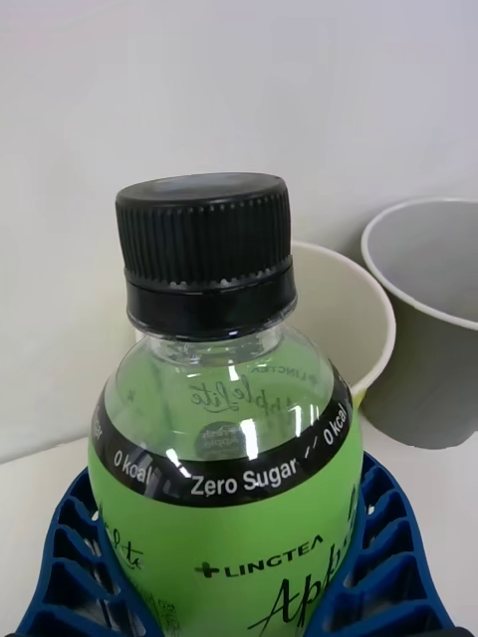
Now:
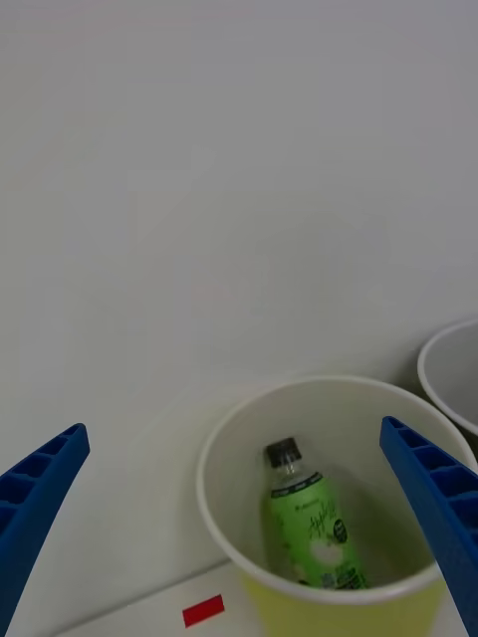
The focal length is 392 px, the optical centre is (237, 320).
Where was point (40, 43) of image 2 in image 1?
out of view
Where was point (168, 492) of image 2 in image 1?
[112, 354]
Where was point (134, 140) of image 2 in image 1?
out of view
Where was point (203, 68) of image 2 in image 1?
out of view
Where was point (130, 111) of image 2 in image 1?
out of view
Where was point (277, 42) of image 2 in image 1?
out of view
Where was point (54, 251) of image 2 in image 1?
out of view
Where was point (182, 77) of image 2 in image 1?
out of view
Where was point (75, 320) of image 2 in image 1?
out of view
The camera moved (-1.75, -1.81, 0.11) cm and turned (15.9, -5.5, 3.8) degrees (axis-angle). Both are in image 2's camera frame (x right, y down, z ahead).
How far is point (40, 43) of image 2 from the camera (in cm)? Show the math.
Match in image 1: out of view, so can't triangulate
Depth by eye: about 24.7 cm
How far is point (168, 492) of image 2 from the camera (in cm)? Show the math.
Match in image 1: (112, 354)
Lens distortion: small
With the camera's turn undone = (112, 354) rotated by (-15.9, 5.5, -3.8) degrees = (152, 474)
Parallax in y = 474 - 492 = -18 px
Pixels from centre = 474 - 320 = 154 px
Depth = (focal length * move down - pixels from centre * move ahead) / parallax = (392 * (-1.81) - 154 * 0.11) / (-18) = (-709.52 - 16.94) / (-18) = -726.46 / (-18) = 40.4 cm
